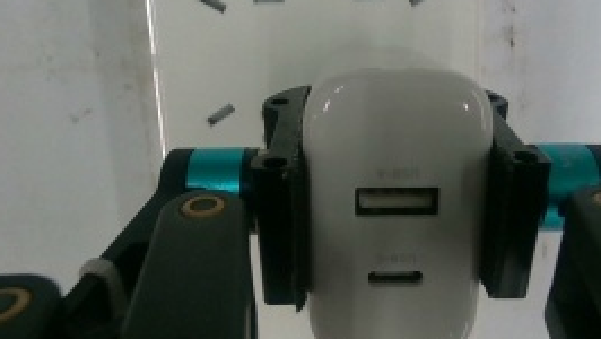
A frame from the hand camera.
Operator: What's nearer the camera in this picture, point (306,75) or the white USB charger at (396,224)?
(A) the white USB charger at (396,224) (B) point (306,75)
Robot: A
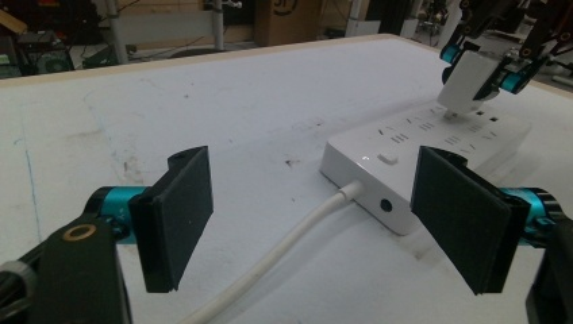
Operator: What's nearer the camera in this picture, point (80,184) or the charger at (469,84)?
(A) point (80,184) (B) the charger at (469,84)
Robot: A
